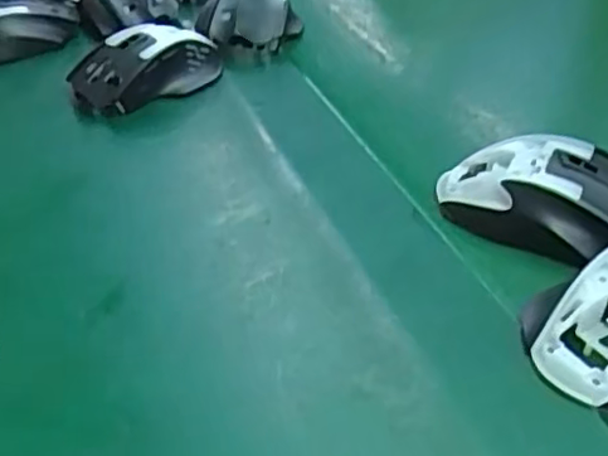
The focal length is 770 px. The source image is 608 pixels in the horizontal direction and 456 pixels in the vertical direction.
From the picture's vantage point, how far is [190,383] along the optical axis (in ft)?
1.145

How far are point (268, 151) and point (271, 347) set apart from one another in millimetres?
157

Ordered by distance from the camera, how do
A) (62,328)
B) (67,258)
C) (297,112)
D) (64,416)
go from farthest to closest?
(297,112), (67,258), (62,328), (64,416)

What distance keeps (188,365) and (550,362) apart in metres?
0.162

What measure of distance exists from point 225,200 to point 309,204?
0.048 meters

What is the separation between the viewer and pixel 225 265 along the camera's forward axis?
408mm

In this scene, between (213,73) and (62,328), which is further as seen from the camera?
(213,73)

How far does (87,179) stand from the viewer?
1.550 feet

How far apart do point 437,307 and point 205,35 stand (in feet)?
0.946

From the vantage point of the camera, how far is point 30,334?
376 millimetres

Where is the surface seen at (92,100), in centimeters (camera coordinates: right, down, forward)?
(-14.7, -8.9, 52.6)

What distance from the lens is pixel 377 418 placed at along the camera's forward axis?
1.081ft

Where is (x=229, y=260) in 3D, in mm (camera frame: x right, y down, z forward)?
(-40, 17, 409)

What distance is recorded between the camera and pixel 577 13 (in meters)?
0.873

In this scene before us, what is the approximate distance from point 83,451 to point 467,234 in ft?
0.748

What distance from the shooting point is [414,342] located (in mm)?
361

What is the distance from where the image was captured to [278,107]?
52.6cm

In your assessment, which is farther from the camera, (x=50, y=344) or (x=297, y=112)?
(x=297, y=112)

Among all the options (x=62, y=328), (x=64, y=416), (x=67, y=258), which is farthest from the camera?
(x=67, y=258)

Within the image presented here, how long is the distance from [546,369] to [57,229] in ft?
0.888

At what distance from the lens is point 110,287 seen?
1.305 feet

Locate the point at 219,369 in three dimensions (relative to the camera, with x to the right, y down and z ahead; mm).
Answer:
(-39, 66, 354)

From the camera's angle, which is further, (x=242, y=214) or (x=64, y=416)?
(x=242, y=214)
